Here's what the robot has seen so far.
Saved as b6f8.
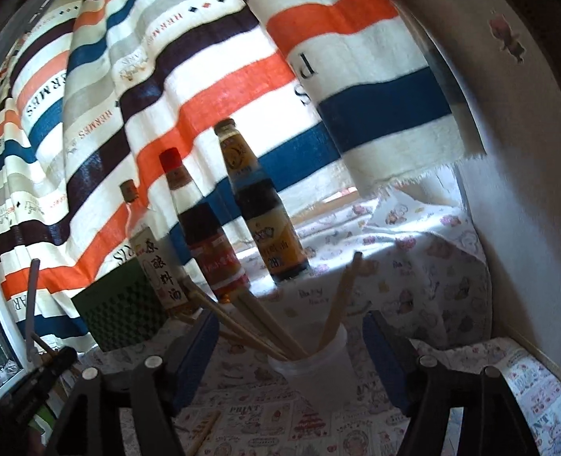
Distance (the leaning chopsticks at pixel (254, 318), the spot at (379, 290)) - 206 mm
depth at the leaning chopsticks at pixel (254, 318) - 163 mm
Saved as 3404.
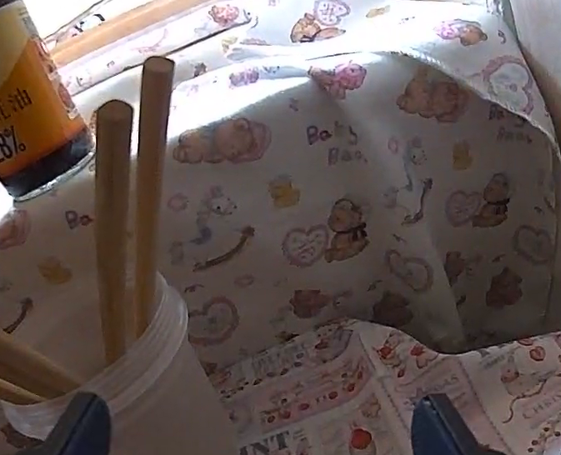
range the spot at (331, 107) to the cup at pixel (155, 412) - 173 mm
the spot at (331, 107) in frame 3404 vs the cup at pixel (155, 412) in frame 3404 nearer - the cup at pixel (155, 412) in frame 3404
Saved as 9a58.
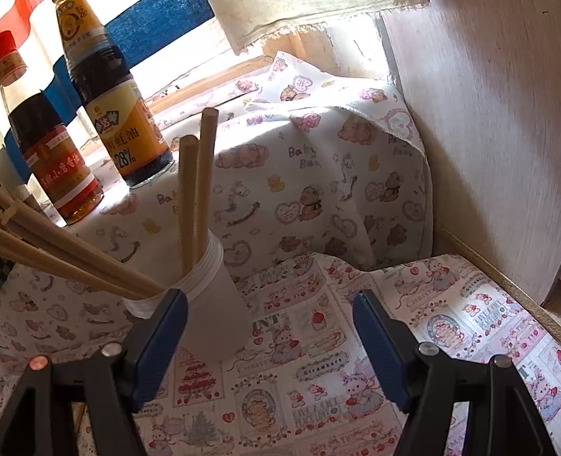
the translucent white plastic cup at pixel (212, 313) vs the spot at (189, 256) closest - the spot at (189, 256)
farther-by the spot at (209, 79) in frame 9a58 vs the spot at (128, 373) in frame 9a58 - 281 mm
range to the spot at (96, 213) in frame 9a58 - 243 mm
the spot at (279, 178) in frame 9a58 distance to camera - 270 mm
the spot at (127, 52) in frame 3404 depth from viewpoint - 343 mm
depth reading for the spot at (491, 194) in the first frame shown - 199 mm
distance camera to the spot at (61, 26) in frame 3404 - 279 mm
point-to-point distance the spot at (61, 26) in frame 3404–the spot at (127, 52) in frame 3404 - 69 mm
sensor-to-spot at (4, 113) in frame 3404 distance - 230 mm
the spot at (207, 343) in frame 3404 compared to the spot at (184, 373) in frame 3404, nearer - the spot at (184, 373) in frame 3404
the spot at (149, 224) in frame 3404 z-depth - 145 mm
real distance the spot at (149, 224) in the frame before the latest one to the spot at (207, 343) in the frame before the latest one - 172 mm
